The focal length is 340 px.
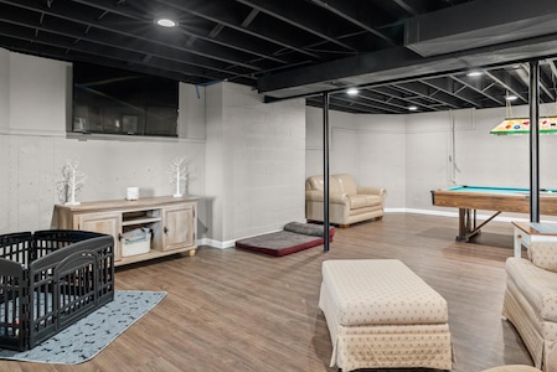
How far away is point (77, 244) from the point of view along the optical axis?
3.13 m

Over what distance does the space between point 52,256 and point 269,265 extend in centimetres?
244

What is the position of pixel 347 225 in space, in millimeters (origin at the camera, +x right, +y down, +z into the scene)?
(1415, 769, 6894)

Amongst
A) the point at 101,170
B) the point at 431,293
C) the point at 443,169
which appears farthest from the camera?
the point at 443,169

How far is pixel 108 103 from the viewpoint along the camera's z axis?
4512 mm

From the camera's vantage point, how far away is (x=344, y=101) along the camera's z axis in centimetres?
732

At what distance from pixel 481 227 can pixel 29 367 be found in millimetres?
6716

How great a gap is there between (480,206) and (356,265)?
3294 mm

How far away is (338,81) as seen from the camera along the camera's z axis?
4.32 metres

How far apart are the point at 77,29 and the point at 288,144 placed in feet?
12.4

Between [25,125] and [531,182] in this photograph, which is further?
[25,125]

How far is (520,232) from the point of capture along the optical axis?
12.7ft

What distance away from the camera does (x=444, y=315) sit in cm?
223

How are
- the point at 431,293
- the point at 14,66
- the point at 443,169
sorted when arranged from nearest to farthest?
1. the point at 431,293
2. the point at 14,66
3. the point at 443,169

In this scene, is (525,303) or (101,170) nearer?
(525,303)

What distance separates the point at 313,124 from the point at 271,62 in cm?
354

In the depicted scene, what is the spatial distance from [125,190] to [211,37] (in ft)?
8.44

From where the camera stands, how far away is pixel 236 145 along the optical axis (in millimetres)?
5578

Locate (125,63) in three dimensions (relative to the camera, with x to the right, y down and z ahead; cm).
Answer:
(-208, -169, 469)

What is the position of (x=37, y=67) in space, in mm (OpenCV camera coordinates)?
(-2832, -1412, 4097)

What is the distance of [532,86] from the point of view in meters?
3.35

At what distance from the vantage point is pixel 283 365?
2.36 meters

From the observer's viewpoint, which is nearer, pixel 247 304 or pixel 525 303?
pixel 525 303
